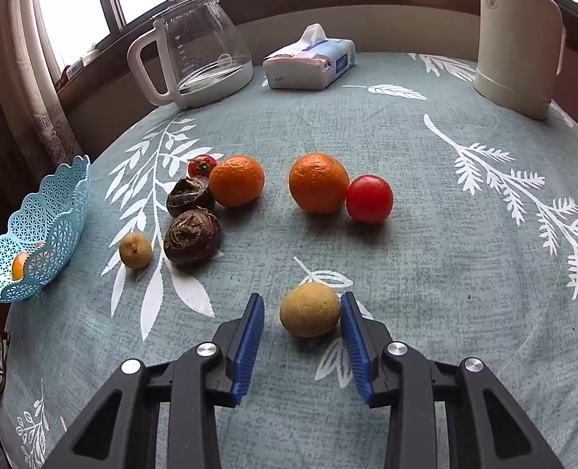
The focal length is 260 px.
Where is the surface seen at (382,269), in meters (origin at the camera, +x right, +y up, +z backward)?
(0.050, -0.019, -0.133)

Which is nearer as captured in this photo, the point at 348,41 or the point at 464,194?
the point at 464,194

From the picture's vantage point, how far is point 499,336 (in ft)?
0.30

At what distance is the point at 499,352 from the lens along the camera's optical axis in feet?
0.28

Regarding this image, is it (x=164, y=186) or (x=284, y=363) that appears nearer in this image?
(x=284, y=363)

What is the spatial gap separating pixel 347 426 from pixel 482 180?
0.18 meters

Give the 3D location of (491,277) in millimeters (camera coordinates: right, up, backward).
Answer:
(111, -24, -110)

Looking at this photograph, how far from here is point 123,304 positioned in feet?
0.51

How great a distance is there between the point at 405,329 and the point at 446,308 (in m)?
0.02

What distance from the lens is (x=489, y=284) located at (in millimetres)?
108

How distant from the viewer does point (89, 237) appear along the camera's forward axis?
0.22 m

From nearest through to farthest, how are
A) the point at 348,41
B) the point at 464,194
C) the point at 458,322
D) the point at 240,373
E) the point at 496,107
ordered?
the point at 240,373, the point at 458,322, the point at 464,194, the point at 496,107, the point at 348,41

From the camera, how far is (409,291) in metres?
0.12

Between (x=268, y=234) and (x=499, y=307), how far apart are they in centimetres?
14.6

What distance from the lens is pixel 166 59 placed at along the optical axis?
309 millimetres

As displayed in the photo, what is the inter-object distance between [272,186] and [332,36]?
45.4 centimetres

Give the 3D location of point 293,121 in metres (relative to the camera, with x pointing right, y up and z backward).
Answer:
(0.004, 0.115, -0.246)

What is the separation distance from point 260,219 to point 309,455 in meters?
0.14

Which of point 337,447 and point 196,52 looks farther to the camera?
point 196,52

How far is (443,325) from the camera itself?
0.10 meters

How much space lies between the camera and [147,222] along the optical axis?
0.21m

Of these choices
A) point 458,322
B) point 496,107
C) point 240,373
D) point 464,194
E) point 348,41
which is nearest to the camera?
point 240,373

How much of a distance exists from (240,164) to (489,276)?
169mm
